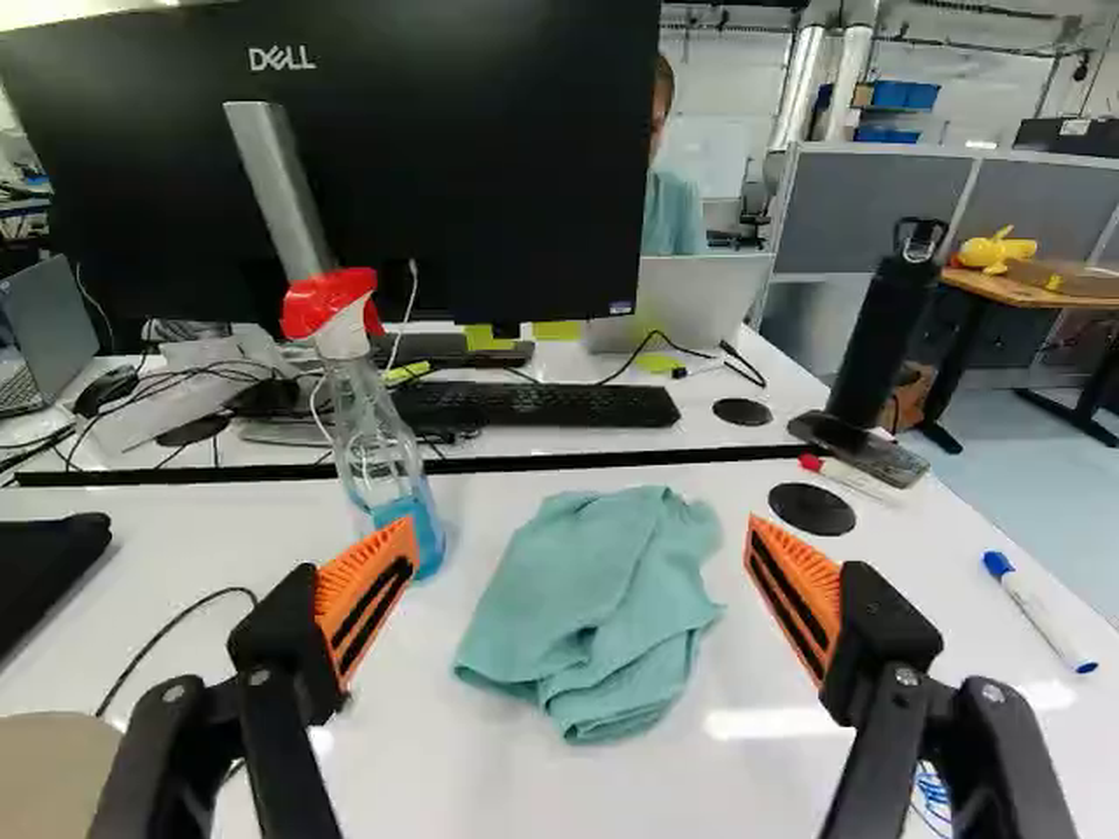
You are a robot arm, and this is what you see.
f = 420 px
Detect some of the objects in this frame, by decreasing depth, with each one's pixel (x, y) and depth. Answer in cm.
yellow plush toy: [992, 254], 174.8 cm
teal cloth: [674, 224], 108.7 cm
yellow sticky note: [651, 362], 81.6 cm
silver laptop: [700, 303], 78.2 cm
yellow sticky note: [542, 331], 67.7 cm
yellow sticky note: [479, 338], 64.5 cm
black computer mouse: [119, 381], 63.3 cm
black keyboard: [450, 402], 61.5 cm
black water bottle: [897, 296], 51.7 cm
red marker: [859, 481], 49.9 cm
black computer monitor: [500, 147], 48.4 cm
teal cloth: [593, 614], 32.2 cm
spray bottle: [376, 457], 31.8 cm

